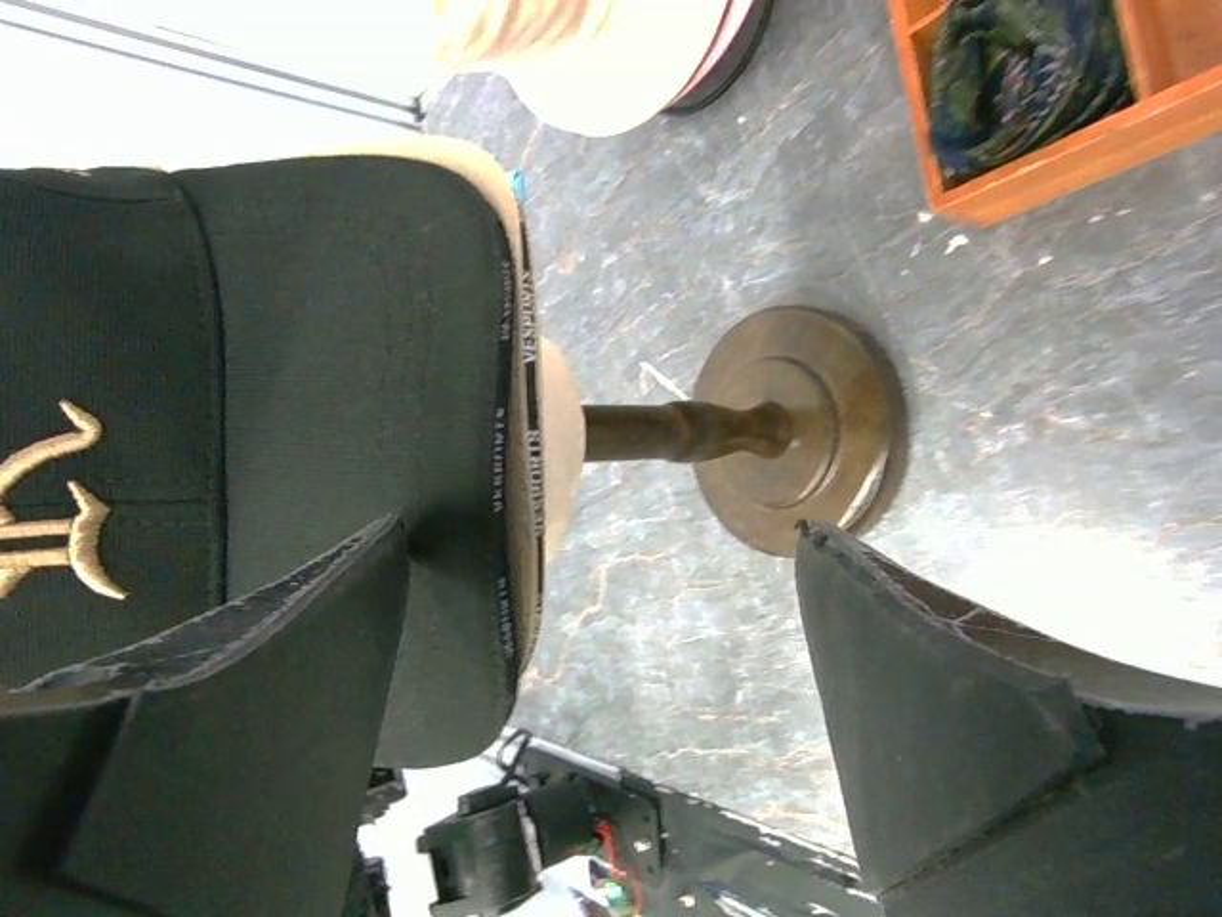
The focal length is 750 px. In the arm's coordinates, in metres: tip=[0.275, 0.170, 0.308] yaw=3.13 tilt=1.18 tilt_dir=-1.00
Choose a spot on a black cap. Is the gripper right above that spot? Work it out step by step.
Black cap: pixel (230, 383)
Going straight down, the gripper lands at: (1129, 497)
Error right in the image ~ -0.071 m
Error up in the image ~ 0.035 m
Image right, in the arm's axes = (cos(yaw), sin(yaw)) = (cos(3.13), sin(3.13)) = (-1.000, 0.012)
Image up, in the arm's axes = (-sin(yaw), cos(yaw)) = (-0.012, -1.000)
Move = error right * image right + error up * image up = -0.071 * (-1.000, 0.012) + 0.035 * (-0.012, -1.000) = (0.071, -0.036) m
Goal = tip + move = (0.275, 0.170) + (0.071, -0.036) = (0.346, 0.134) m
Distance to move = sqrt(0.071**2 + (-0.036)**2) = 0.080 m
Lined up (within 0.02 m)? 0.080 >= 0.02, so no
